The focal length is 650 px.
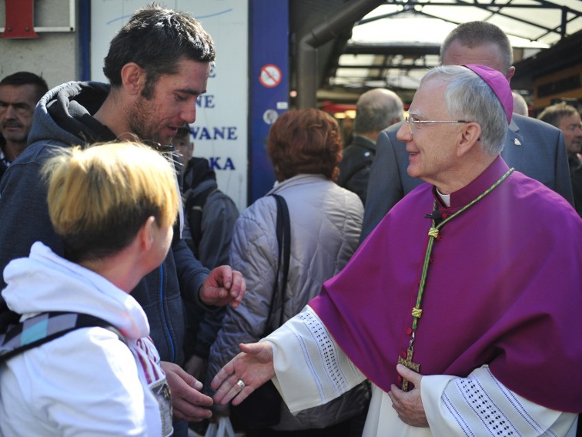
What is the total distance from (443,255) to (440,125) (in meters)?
0.46

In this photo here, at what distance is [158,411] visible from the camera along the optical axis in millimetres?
1614

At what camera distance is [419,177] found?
237 centimetres

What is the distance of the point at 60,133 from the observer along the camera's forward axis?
2083 mm

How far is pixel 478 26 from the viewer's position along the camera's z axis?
122 inches

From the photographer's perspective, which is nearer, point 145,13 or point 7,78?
point 145,13

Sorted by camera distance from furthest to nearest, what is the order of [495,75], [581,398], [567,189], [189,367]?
[189,367]
[567,189]
[495,75]
[581,398]

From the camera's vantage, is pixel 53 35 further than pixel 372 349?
Yes

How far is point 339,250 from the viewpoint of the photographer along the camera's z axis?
340 centimetres

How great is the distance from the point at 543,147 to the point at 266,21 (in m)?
2.34

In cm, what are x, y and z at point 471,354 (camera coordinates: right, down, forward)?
(57, 43, 207)

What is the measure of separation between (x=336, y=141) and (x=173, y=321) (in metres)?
1.60

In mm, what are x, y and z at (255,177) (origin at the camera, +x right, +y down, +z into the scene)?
(-255, -297, 4748)

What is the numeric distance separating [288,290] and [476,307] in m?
1.34

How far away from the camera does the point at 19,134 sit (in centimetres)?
394

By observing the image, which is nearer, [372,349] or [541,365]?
[541,365]

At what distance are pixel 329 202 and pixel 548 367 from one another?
66.5 inches

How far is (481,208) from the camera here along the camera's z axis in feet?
7.42

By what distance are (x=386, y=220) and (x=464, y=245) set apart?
421mm

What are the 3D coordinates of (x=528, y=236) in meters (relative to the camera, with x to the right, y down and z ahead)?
(0.76, 0.06, 2.10)

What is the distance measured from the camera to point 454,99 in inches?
89.4

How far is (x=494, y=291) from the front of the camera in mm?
2094

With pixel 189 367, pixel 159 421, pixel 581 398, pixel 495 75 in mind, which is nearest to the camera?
pixel 159 421
